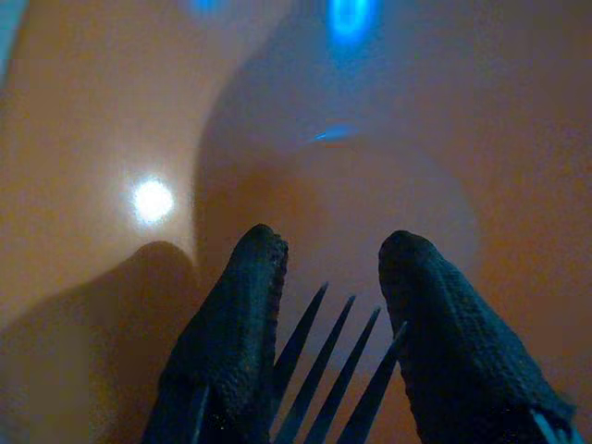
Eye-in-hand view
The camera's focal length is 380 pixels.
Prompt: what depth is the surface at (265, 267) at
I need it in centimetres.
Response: 8.0 cm

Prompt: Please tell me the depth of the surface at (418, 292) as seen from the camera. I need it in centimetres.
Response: 7.5 cm

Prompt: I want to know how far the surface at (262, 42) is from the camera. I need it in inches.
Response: 5.4 in

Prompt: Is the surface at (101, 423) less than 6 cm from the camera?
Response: no

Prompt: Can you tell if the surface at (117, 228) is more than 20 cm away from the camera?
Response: no

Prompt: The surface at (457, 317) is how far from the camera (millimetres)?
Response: 65 mm

